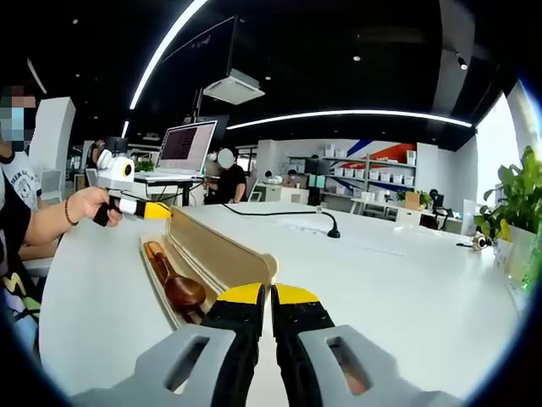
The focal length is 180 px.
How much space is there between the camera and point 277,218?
2.100 feet

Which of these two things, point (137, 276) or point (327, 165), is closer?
point (137, 276)

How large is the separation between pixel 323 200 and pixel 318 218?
189.07 inches

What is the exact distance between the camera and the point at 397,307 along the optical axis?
0.496 feet

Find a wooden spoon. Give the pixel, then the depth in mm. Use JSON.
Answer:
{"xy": [174, 280], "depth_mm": 153}

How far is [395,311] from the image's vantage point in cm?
14.4

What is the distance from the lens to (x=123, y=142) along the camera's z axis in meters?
2.701

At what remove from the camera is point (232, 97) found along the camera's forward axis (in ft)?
10.131

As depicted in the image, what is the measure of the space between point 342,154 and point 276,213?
16.437 ft

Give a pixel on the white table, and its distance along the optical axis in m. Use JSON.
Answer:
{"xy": [406, 280], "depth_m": 0.214}

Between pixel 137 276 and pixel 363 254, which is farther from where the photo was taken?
pixel 363 254

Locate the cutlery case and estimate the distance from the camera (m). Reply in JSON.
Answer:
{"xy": [211, 259], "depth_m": 0.184}

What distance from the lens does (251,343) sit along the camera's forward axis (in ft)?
0.172

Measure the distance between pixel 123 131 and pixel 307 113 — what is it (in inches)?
222.00

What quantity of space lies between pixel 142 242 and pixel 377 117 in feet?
16.851

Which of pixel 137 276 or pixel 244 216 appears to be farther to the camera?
pixel 244 216

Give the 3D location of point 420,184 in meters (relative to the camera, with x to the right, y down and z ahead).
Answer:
(3.904, -0.478, 3.349)

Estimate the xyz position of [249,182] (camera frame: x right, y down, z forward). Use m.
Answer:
(-0.275, -0.285, 2.494)

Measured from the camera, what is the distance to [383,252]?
352 mm

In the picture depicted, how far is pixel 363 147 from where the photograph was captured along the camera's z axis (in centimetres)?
461.4
